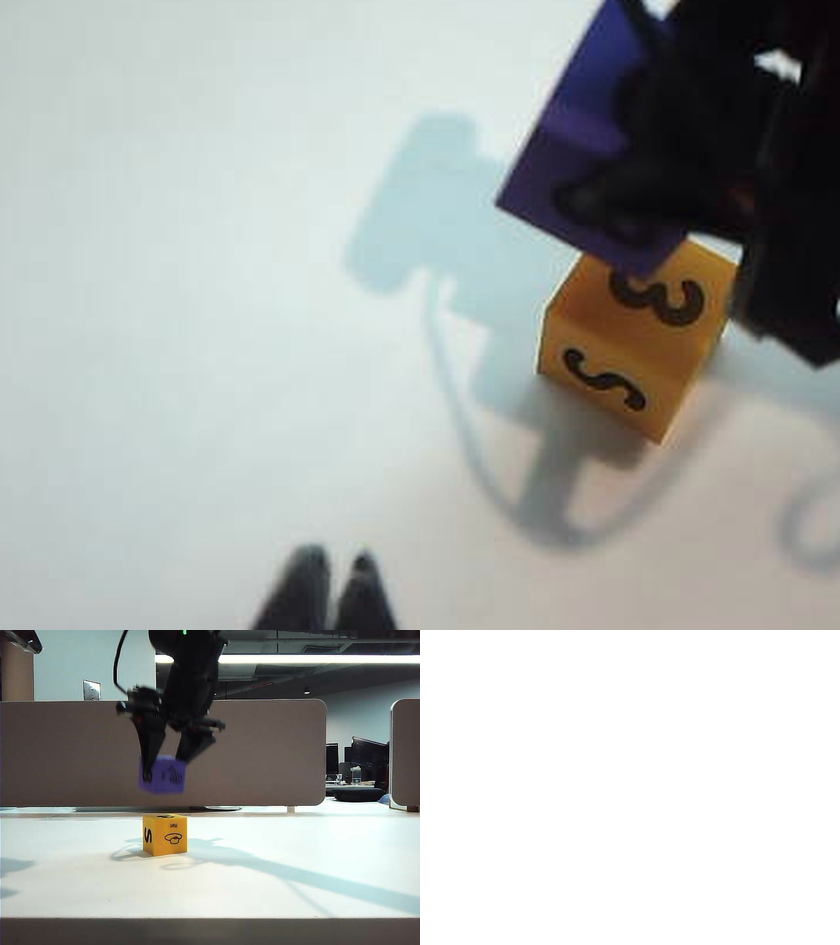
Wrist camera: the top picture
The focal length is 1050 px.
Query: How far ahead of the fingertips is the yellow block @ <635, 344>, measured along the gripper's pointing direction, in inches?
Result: 8.0in
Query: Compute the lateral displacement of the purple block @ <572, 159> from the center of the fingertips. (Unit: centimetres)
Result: right: 4.2cm
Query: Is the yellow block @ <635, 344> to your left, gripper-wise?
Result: no
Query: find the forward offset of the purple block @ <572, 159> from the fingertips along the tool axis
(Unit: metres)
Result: 0.180m
